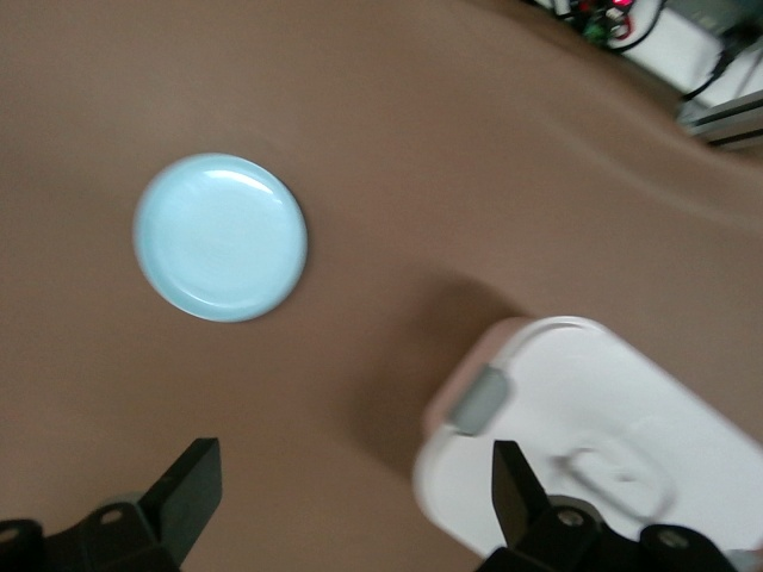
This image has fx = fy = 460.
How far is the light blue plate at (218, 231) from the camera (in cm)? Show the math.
Physical size ≈ 19.3 cm
Opposite edges: (142, 198), (298, 277)
Apparent size = sqrt((298 - 142)^2 + (277 - 198)^2) = 175 px
Depth = focal length * physical size / apparent size = 460 * 19.3 / 175 = 50.7 cm
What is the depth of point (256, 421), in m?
0.566
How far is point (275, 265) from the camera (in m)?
0.532
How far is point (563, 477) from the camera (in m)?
0.435
